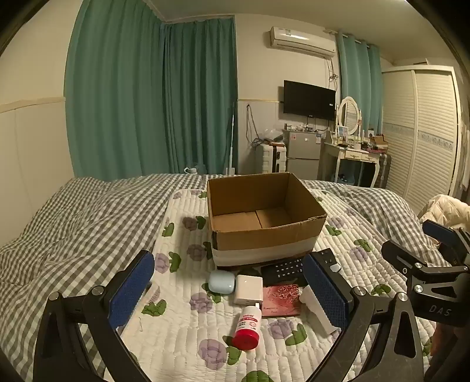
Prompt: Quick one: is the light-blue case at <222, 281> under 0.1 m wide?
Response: yes

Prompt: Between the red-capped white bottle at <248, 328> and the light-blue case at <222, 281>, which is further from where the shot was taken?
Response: The farther one is the light-blue case.

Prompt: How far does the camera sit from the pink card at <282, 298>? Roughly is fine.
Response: Looks like 0.28 m.

